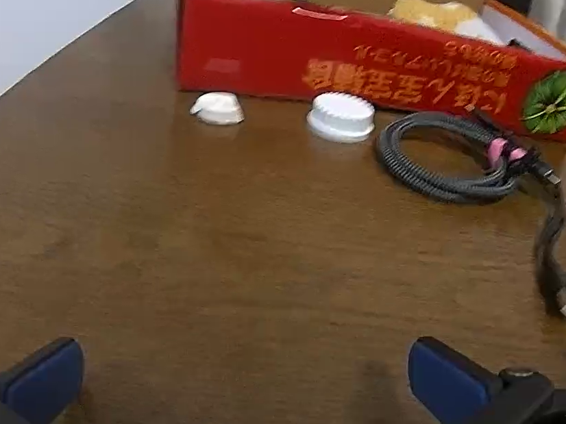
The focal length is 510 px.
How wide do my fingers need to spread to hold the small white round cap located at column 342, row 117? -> About 4.0 cm.
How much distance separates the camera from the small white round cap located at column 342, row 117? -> About 30.2 cm.
